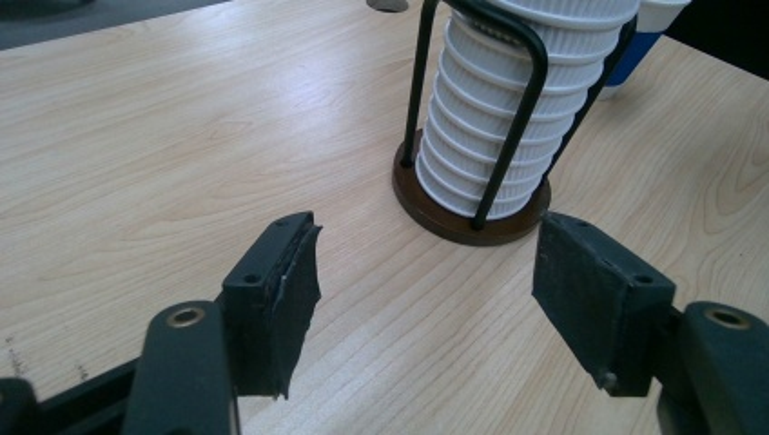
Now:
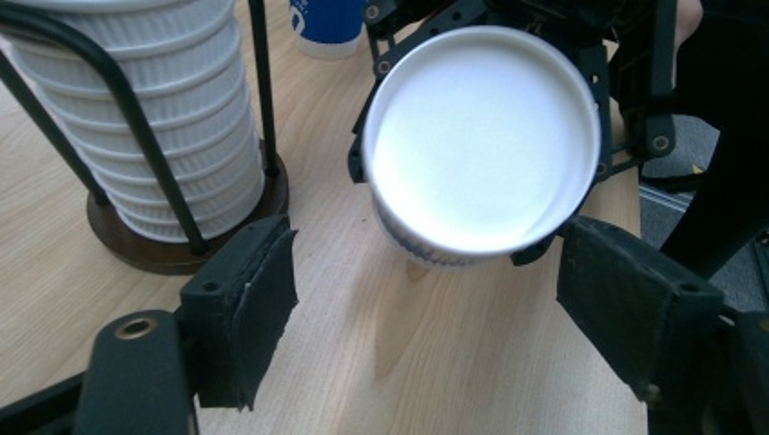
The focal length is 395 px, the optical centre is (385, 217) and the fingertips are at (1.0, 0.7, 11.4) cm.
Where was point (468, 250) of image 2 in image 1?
out of view
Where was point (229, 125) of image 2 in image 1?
[560, 132]
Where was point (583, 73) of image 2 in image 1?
out of view
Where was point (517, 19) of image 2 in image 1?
out of view
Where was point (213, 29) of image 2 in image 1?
[602, 55]
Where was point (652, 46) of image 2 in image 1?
out of view
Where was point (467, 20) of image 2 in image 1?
out of view
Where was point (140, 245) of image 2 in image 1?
[428, 206]
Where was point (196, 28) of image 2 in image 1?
[600, 50]
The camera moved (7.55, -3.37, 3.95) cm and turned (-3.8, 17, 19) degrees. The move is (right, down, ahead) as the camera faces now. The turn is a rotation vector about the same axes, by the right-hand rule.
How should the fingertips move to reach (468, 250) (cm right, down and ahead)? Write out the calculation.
Match in image 1: out of view, so can't triangulate
Depth ≈ 10.2 cm
Right of the camera = (x - centre x) * depth / focal length = (468 - 385) * 10.2 / 395 = 2.1 cm
Down from the camera = (y - centre y) * depth / focal length = (250 - 217) * 10.2 / 395 = 0.9 cm
Offset = (right, down, depth) - fingertips = (2.1, 0.9, 10.2) - (1.0, 0.7, 11.4) = (1.1, 0.2, -1.2) cm
Would the fingertips close on that exact spot? yes
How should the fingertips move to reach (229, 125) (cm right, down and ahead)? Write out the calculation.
Match in image 1: (560, 132)
Lens distortion: small
Corrected for the turn = (560, 132) rotated by (3.8, -17, -19) degrees = (398, 80)
Shift in x = 398 - 229 = 169 px
Pixels from centre = 398 - 385 = 13 px
Depth = (focal length * move right - pixels from centre * move ahead) / shift = (395 * 7.55 - 13 * 3.95) / 169 = (2982.25 - 51.35) / 169 = 2930.9 / 169 = 17.3 cm
Right of the camera = (x - centre x) * depth / focal length = (229 - 385) * 17.3 / 395 = -6.8 cm
Down from the camera = (y - centre y) * depth / focal length = (125 - 217) * 17.3 / 395 = -4.0 cm
Offset = (right, down, depth) - fingertips = (-6.8, -4.0, 17.3) - (1.0, 0.7, 11.4) = (-7.8, -4.7, 5.9) cm
Would the fingertips close on that exact spot? no
